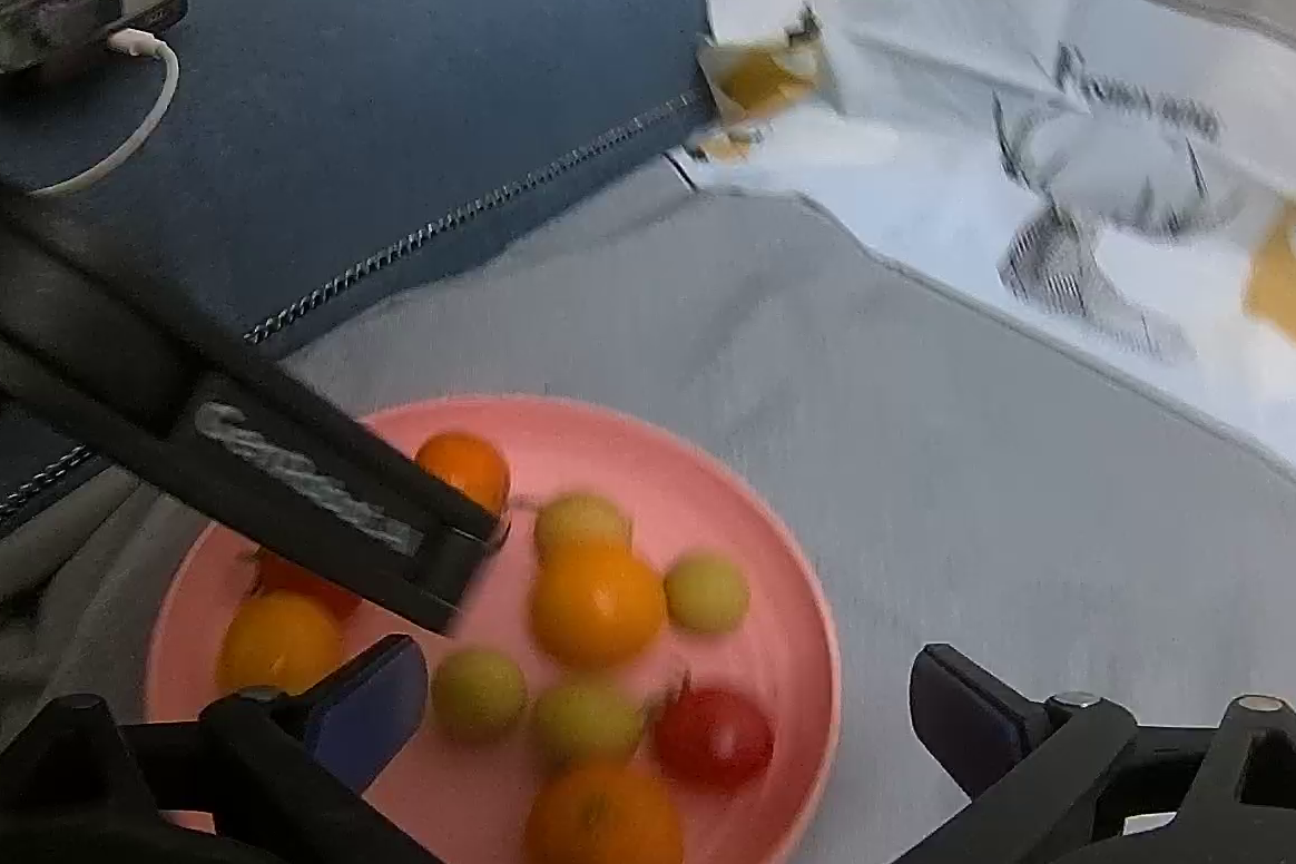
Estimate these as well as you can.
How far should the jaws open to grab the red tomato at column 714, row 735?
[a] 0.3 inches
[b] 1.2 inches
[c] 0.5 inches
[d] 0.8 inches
[b] 1.2 inches

